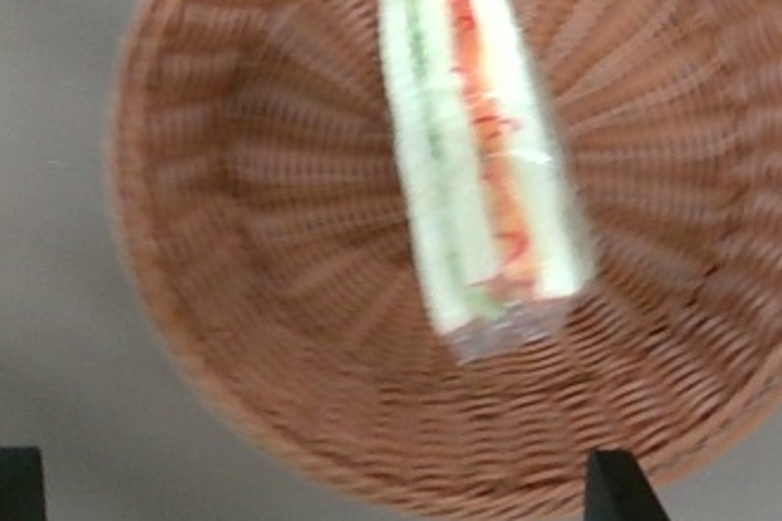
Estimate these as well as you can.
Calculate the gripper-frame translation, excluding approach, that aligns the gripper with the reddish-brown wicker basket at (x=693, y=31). right: 13.5 cm; up: 7.2 cm
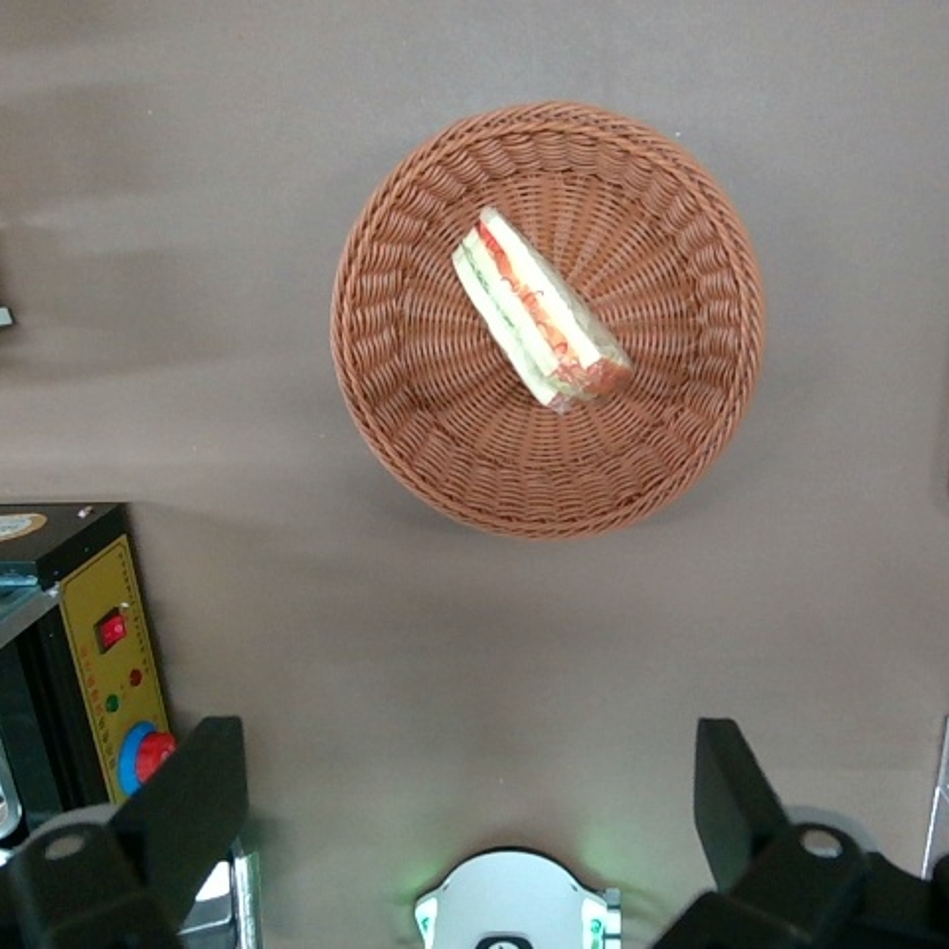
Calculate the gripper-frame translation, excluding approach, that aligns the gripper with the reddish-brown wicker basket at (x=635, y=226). right: 8.5 cm; up: 16.8 cm
